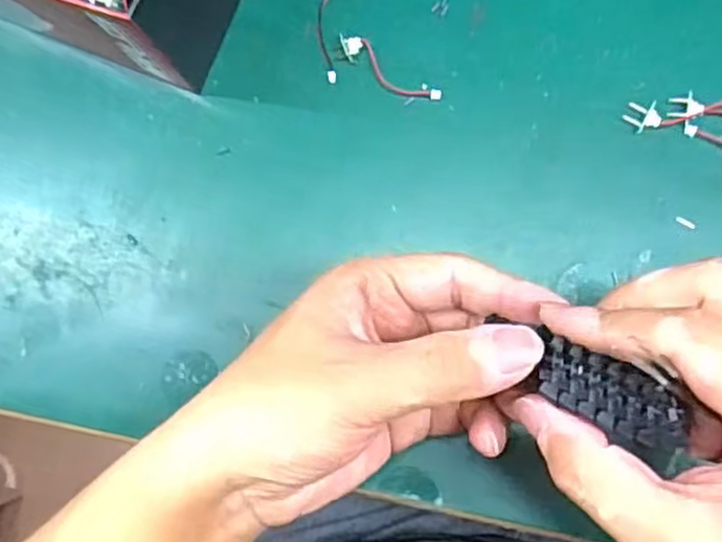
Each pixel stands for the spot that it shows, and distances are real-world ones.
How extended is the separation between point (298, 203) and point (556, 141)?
128 millimetres

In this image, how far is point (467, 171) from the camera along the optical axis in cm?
35.9

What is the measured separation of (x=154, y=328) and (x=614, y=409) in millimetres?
224

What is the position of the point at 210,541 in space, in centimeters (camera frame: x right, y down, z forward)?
(-5.7, 10.3, 28.3)

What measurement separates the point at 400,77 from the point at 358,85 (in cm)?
2.1

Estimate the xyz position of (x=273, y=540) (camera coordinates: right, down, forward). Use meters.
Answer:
(-0.055, 0.171, 0.471)

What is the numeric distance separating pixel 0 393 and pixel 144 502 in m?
0.138

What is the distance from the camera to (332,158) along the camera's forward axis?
1.200 ft

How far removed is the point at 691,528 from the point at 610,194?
0.169 meters

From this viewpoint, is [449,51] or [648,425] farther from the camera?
[449,51]

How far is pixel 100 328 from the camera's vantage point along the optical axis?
369mm

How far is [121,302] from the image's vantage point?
1.212 ft

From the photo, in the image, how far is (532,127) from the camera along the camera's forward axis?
14.08 inches

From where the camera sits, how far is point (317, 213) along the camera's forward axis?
0.364 meters

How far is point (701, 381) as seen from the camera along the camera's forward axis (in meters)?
0.223

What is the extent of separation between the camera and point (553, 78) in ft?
1.177

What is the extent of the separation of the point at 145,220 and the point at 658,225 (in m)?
0.249

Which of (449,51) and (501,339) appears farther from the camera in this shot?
(449,51)

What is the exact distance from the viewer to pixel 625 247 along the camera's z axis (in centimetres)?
34.9

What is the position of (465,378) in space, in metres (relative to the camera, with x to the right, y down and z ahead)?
(0.035, 0.036, 0.247)

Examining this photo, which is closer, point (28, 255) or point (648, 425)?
point (648, 425)
